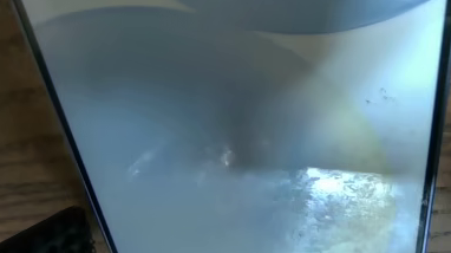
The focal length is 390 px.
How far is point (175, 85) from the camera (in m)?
0.07
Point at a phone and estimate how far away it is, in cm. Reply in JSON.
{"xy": [237, 14], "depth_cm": 6.4}
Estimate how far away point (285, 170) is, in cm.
8.0
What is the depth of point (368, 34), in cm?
6.5
